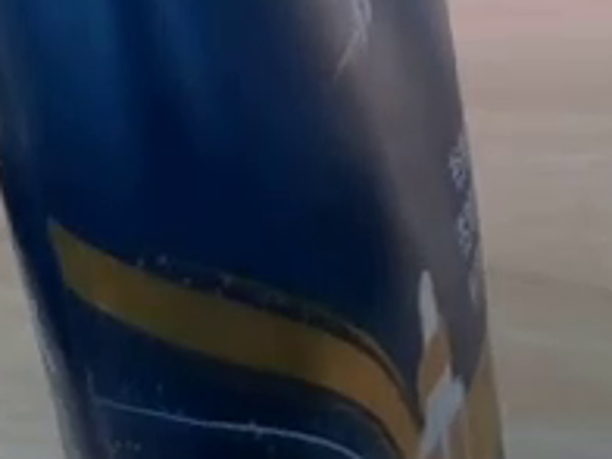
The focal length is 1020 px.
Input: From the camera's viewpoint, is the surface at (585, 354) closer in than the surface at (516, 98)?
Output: yes
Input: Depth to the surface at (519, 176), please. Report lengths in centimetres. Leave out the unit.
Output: 27.4
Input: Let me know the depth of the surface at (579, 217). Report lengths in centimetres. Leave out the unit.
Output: 25.6
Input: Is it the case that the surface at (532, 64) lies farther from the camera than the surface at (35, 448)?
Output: yes
